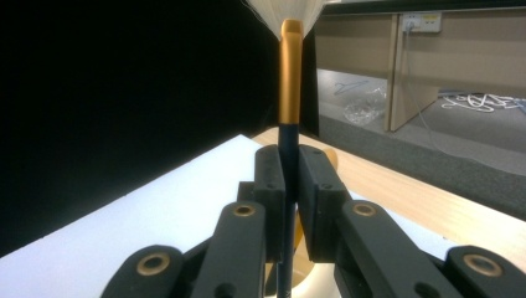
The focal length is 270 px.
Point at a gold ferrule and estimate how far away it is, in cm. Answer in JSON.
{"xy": [290, 44], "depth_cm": 8.2}
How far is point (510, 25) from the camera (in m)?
1.062
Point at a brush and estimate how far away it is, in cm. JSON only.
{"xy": [293, 21], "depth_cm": 8.5}
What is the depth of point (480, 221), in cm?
32.7
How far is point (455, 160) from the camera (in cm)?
139.3
